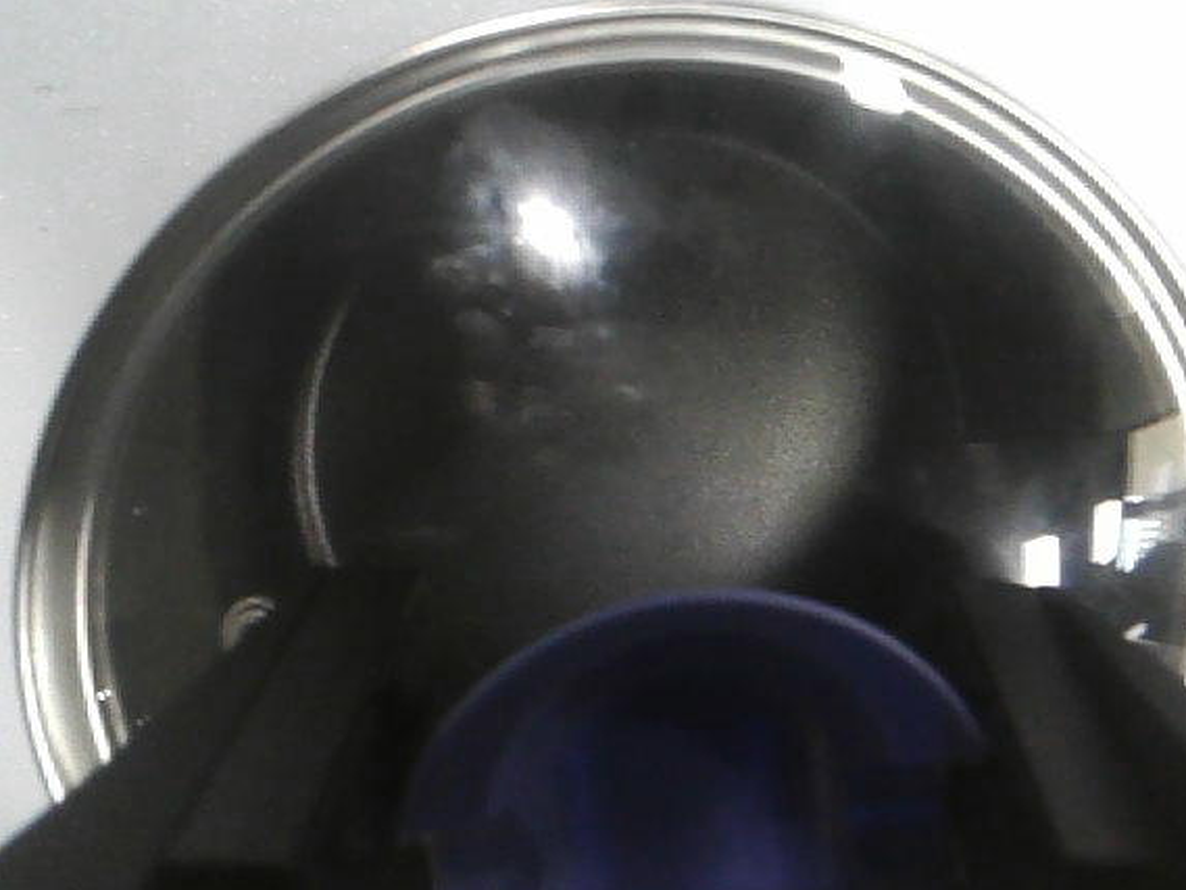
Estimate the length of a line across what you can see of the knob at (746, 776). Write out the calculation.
Physical span ≈ 4.9 cm
Edges: (417, 776), (945, 776)
Apparent span = 945 - 417 = 528 px
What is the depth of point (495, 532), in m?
0.22
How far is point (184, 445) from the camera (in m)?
0.16
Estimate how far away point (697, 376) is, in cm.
21.8
